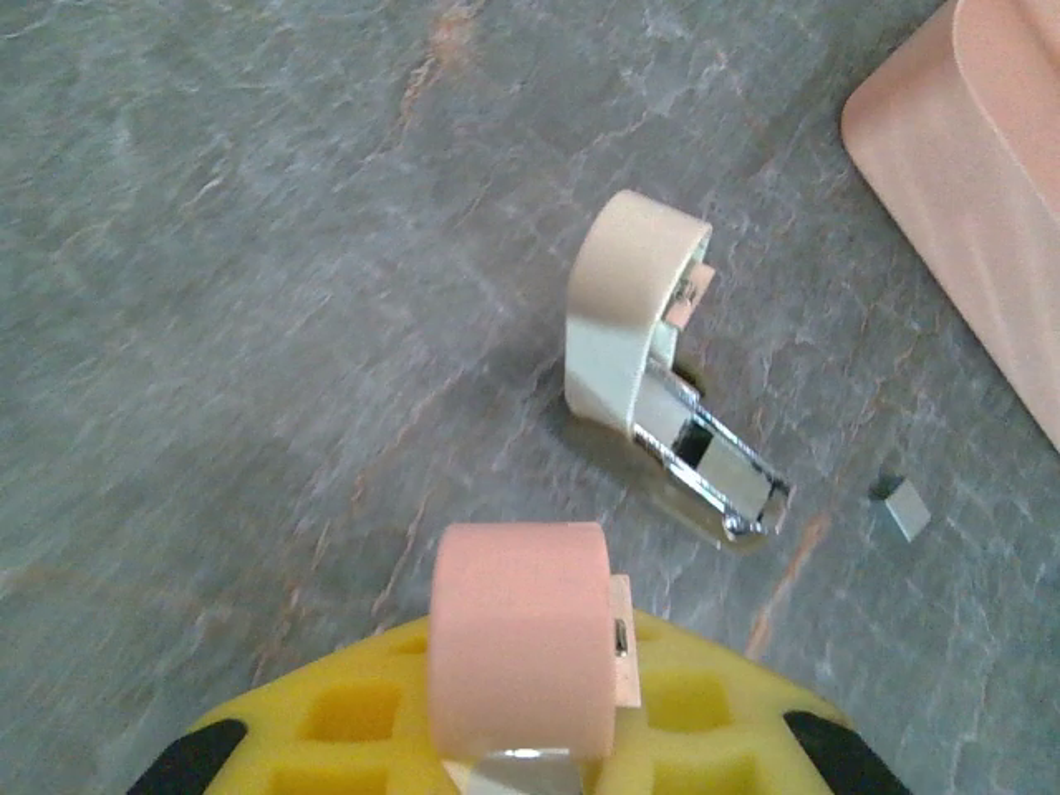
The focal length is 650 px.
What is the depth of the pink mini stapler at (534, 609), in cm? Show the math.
Actual size ≈ 2.0 cm
Edges: (534, 524), (534, 756)
Size in pixels = 756 − 524 = 232 px
Depth = focal length × actual size ÷ size in pixels = 650 × 2.0 ÷ 232 = 5.6 cm
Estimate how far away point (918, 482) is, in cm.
20.4
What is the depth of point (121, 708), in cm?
12.4
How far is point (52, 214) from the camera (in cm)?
13.0
